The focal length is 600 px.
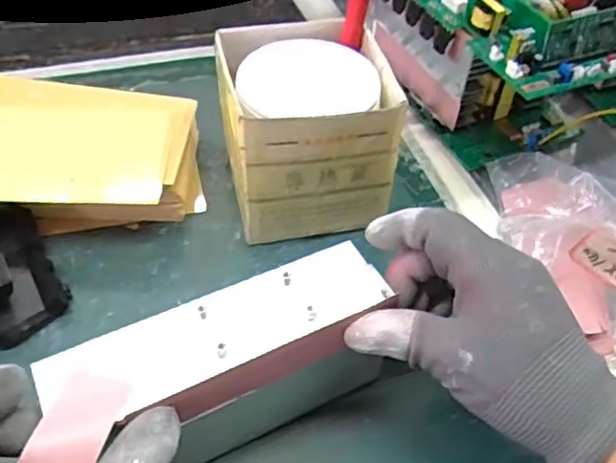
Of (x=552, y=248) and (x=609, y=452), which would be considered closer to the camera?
(x=609, y=452)

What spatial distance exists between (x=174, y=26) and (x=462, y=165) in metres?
0.34

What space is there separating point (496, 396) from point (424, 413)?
87 millimetres

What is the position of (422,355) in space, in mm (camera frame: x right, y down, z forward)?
(54, 58, 284)

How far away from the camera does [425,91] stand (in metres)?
0.53

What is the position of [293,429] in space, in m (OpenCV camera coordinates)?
(-0.008, 0.112, 0.343)

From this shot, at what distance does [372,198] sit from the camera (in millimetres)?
420

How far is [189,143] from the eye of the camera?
47.2 cm

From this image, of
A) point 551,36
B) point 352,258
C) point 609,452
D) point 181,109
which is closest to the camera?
point 609,452

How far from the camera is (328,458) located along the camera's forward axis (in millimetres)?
328

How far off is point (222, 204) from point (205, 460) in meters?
0.19

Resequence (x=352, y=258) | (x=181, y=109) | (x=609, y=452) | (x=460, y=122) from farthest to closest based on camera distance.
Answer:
(x=460, y=122), (x=181, y=109), (x=352, y=258), (x=609, y=452)

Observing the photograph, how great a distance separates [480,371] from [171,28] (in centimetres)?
50.2

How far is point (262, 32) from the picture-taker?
0.42m

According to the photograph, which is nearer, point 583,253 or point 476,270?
point 476,270

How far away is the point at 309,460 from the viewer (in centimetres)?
32.8

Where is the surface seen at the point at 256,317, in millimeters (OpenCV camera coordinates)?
(-25, 42, 295)

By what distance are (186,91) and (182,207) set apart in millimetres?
155

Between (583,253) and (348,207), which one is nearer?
(583,253)

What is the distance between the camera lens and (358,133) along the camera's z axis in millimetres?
372

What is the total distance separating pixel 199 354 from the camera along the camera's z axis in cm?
28.3

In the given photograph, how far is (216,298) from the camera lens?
299mm

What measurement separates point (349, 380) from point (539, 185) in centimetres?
21.1
